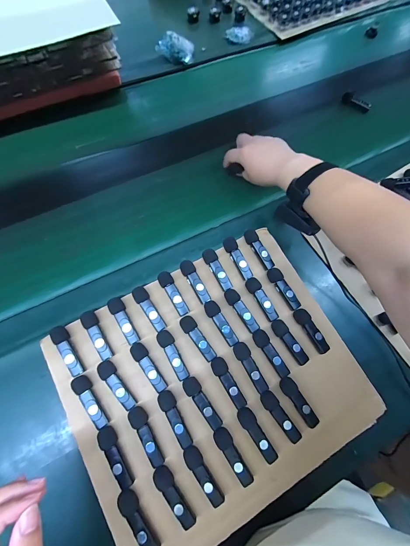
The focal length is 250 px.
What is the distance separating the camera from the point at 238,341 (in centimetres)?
32.8

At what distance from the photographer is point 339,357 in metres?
0.333

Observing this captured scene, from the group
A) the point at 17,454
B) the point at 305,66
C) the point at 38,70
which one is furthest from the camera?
the point at 305,66

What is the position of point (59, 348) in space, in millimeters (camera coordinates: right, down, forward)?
(-177, 92, 306)

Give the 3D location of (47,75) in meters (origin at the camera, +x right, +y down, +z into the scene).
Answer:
(-0.296, -0.372, 0.472)

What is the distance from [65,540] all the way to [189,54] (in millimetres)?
860

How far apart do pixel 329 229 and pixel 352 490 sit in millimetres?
387

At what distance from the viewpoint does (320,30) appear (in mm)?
642

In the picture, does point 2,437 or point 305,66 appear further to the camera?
point 305,66

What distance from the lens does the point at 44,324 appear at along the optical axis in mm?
371

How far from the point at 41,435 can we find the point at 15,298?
0.201 metres

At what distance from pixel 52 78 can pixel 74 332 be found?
490 millimetres

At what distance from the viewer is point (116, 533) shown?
0.268 meters

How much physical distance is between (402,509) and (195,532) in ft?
3.533

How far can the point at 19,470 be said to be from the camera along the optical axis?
0.310m

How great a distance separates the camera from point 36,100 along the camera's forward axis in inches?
19.69

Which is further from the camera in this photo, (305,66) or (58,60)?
(305,66)

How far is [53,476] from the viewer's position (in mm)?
311

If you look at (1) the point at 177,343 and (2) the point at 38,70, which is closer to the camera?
(1) the point at 177,343

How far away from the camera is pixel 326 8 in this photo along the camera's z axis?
65.4cm

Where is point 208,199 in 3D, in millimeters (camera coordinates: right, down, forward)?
(7, -135, 462)

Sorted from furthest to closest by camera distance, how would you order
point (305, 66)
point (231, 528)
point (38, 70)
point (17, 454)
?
point (305, 66), point (38, 70), point (17, 454), point (231, 528)
